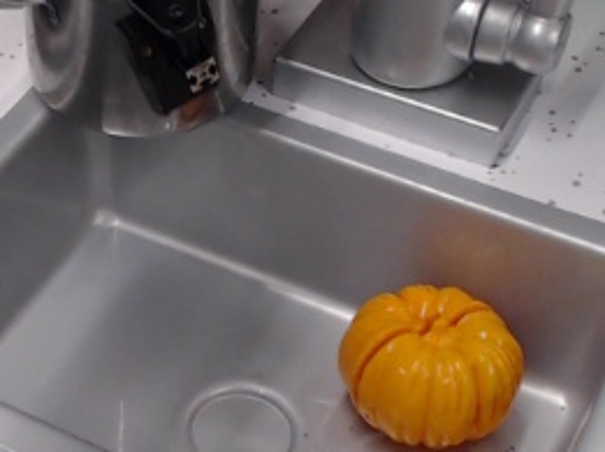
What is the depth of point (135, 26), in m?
0.46
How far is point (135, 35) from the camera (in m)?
0.45
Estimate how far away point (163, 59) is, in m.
0.46
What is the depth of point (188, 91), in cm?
49.5
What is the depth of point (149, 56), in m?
0.46
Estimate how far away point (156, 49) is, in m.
0.46
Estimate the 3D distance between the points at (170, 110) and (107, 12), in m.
0.05
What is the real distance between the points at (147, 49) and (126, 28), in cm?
1.0
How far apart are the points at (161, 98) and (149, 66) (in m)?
0.02
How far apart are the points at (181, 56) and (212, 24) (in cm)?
2.0
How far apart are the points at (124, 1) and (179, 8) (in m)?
0.08
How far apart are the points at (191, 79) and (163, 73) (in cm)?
1.9
